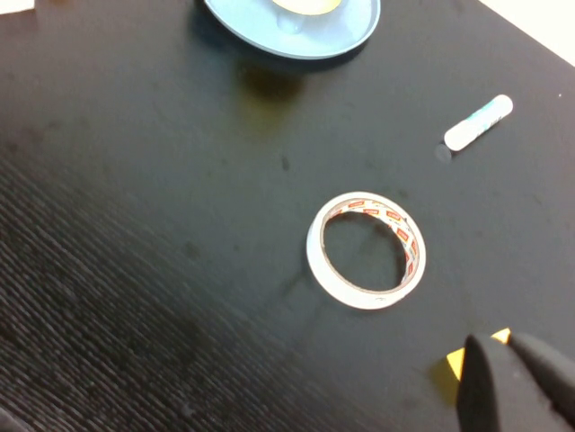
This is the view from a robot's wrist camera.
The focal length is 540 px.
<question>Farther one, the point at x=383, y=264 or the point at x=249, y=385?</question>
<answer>the point at x=383, y=264</answer>
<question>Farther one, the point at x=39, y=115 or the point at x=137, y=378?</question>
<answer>the point at x=39, y=115</answer>
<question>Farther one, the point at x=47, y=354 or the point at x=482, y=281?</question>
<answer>the point at x=482, y=281</answer>
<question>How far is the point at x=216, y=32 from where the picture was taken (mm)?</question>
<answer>509mm</answer>
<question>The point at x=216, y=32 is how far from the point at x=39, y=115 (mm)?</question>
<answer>178mm</answer>
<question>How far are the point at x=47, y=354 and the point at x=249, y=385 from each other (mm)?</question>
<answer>136mm</answer>
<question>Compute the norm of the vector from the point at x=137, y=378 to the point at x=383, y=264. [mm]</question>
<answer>206mm</answer>
